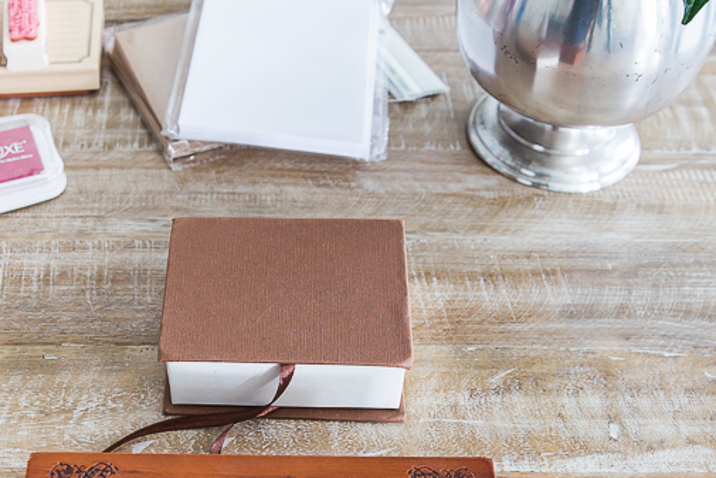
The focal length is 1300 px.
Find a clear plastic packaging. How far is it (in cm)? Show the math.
Location: (272, 68)
Edges: (177, 68), (383, 63)
Apparent span = √((383 - 177)² + (68 - 63)²) = 206 px
Physical span ≈ 11.6 cm
Depth = focal length · physical span / apparent span = 1300 · 11.6 / 206 = 73.2 cm
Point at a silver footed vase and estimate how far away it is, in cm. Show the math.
Location: (569, 65)
Edges: (455, 33), (685, 88)
Apparent span = √((685 - 455)² + (88 - 33)²) = 236 px
Physical span ≈ 11.7 cm
Depth = focal length · physical span / apparent span = 1300 · 11.7 / 236 = 64.4 cm
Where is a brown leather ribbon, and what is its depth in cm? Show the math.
Location: (209, 420)
Edges: (102, 453), (292, 379)
Apparent span = √((292 - 102)² + (453 - 379)²) = 204 px
Physical span ≈ 9.4 cm
Depth = focal length · physical span / apparent span = 1300 · 9.4 / 204 = 59.9 cm
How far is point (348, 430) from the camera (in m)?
0.609
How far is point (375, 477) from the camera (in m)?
0.554
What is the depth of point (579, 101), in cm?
65.4
